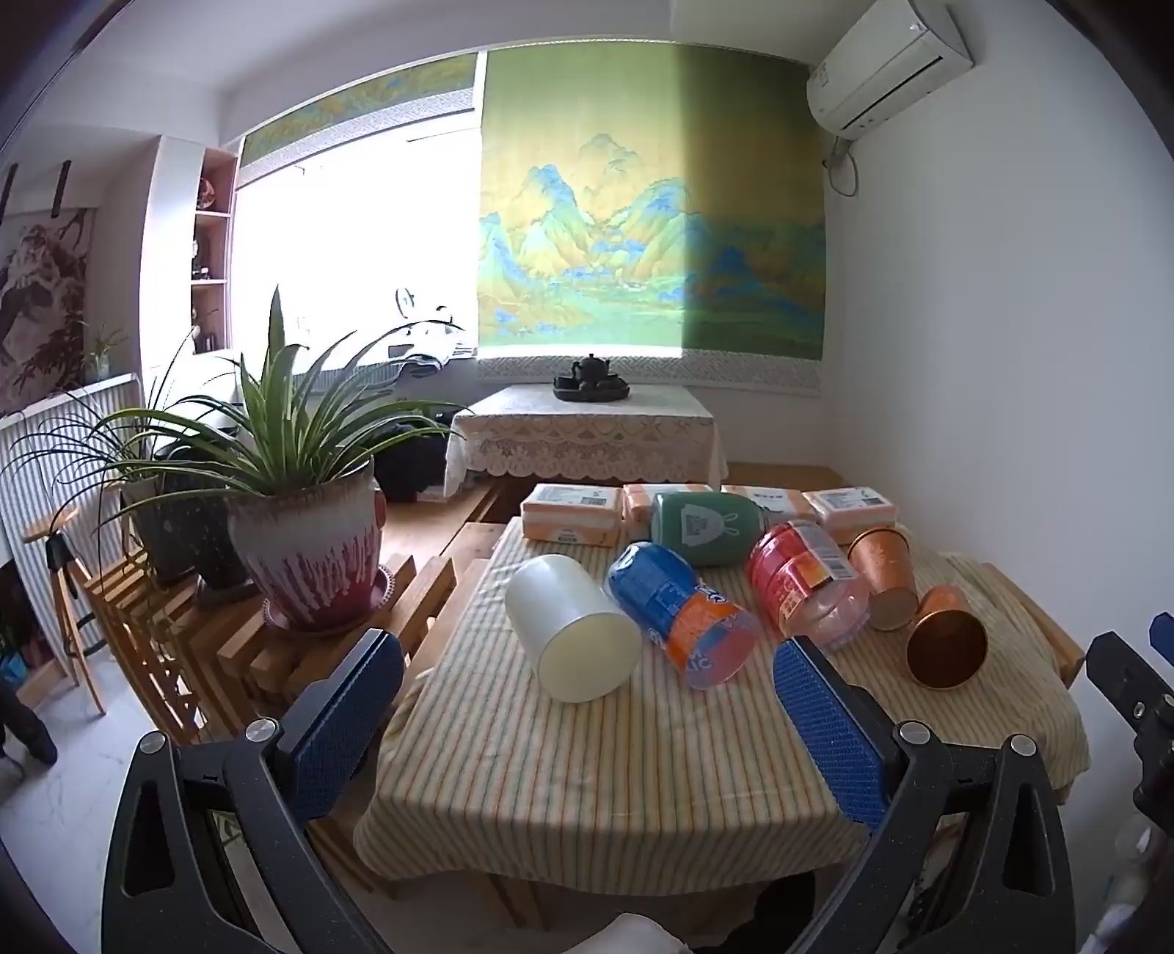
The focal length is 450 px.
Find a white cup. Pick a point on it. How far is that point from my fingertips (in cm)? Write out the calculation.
Where the fingertips would meet: at (588, 619), depth ≈ 13.1 cm
White cup: at (580, 643), depth ≈ 26.7 cm
Ahead = object depth - fingertip depth = 26.7 - 13.1 = 13.6 cm
Right of the fingertips ≈ -0.5 cm
Down from the fingertips ≈ 5.2 cm
Total distance = √(ahead² + right² + down²) = √(13.6² + (-0.5)² + 5.2²) = 14.6 cm
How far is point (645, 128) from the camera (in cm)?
135.2
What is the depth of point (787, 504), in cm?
51.4
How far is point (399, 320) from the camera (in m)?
2.286
